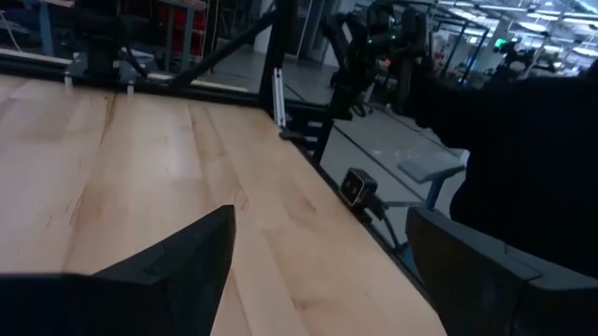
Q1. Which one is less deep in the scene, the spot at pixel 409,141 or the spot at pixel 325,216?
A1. the spot at pixel 325,216

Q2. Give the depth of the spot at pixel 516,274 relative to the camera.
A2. 2.4 inches

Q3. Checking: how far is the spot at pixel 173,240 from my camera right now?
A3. 3.0 inches

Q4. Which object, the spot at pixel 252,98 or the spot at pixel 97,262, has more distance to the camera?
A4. the spot at pixel 252,98

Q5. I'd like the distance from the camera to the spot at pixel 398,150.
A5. 144.7 inches

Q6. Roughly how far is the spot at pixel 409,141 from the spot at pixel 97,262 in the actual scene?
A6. 168.6 inches

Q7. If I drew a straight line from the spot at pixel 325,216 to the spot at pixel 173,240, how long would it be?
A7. 14.2 inches

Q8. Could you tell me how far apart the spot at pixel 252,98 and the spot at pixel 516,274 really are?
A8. 30.7 inches

